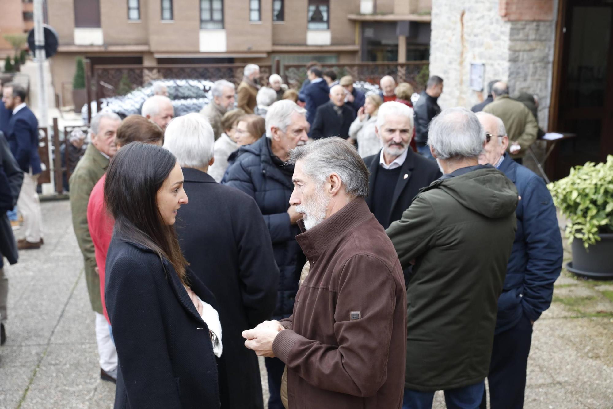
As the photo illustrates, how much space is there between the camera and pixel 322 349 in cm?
215

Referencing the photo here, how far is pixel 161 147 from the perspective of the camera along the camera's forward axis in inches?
95.6

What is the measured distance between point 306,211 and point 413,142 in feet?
21.7

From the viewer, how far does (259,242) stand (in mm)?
3168

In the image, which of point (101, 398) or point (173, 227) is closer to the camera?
point (173, 227)

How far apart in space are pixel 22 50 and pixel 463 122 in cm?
3825

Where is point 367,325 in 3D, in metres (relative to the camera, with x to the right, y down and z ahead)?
(0.20, 0.39, 2.06)

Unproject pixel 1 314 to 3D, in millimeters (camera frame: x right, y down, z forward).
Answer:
(-2510, 902, 5270)

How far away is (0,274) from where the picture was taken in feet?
17.2

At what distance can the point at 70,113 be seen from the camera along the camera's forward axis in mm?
28609

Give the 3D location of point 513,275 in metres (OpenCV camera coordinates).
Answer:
(1.12, 0.38, 3.45)

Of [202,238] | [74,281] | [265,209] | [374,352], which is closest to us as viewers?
[374,352]

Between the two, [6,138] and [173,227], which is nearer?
[173,227]

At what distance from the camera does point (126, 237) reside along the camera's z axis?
226 centimetres

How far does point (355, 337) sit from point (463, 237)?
1.03 metres

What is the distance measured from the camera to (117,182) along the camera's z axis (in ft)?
7.61

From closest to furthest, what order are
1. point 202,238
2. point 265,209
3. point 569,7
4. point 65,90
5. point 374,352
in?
point 374,352
point 202,238
point 265,209
point 569,7
point 65,90

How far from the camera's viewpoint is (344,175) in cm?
226

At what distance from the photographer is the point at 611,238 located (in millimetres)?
6324

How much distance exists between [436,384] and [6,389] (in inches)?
128

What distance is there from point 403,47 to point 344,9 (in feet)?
15.0

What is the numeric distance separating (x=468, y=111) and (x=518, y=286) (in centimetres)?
101

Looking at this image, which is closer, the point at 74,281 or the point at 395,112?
the point at 395,112
